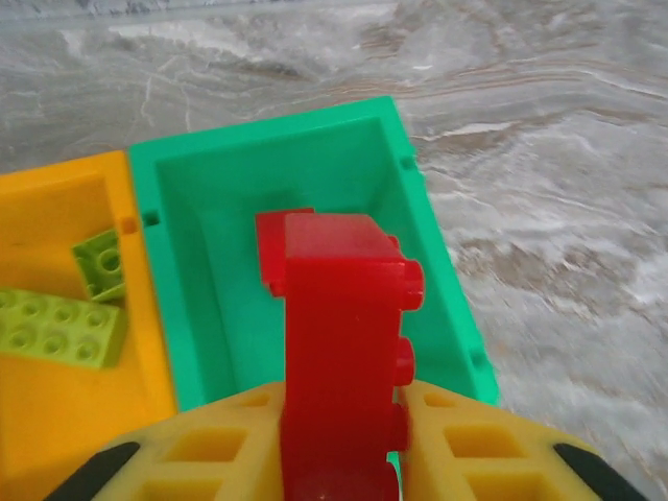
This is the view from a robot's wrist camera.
the green bin at (209,167) depth value = 7.4 inches
the spot at pixel (140,317) depth value = 6.2 inches
the red brick at (344,344) depth value = 2.6 inches
the spot at pixel (594,249) depth value = 10.6 inches
the spot at pixel (451,158) depth value = 10.8 inches
the spot at pixel (233,255) depth value = 9.5 inches
